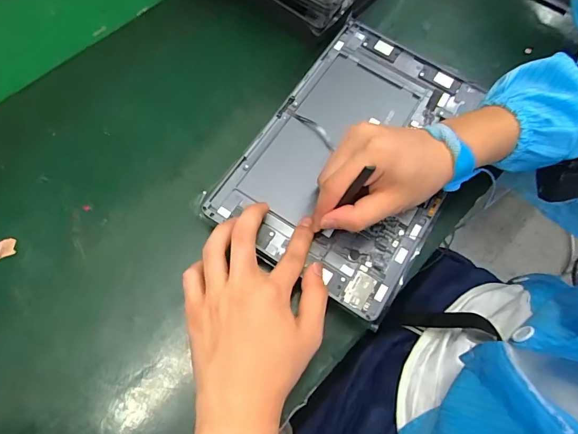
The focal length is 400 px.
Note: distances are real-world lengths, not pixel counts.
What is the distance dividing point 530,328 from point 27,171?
473 mm

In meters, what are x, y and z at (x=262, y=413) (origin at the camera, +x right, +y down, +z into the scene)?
(-0.016, 0.122, 0.246)

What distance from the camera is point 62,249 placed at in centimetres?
33.4

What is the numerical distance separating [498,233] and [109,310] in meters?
1.038

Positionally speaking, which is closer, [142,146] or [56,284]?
[56,284]

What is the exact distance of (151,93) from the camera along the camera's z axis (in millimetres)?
388

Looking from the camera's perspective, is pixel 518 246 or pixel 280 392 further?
pixel 518 246

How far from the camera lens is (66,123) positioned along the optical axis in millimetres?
376

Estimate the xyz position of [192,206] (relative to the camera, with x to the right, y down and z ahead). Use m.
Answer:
(-0.081, -0.009, 0.336)

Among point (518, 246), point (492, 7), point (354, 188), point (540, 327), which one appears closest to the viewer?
point (354, 188)

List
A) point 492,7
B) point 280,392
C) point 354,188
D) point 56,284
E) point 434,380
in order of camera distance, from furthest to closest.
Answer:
point 492,7 > point 434,380 > point 56,284 > point 354,188 > point 280,392

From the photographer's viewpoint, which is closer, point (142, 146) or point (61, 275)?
point (61, 275)

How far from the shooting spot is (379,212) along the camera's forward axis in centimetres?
29.8

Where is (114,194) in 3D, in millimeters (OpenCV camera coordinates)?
(-157, -20, 357)

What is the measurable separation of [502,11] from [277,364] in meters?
0.465

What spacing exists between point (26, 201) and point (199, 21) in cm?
24.2

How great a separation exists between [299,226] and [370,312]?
8.8 cm

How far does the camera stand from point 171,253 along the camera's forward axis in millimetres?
340

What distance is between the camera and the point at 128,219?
13.70 inches

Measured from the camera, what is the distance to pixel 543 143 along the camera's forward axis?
12.38 inches

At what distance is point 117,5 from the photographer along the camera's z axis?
0.459 meters

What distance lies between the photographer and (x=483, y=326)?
41.7 centimetres

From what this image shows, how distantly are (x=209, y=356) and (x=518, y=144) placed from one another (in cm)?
28.3
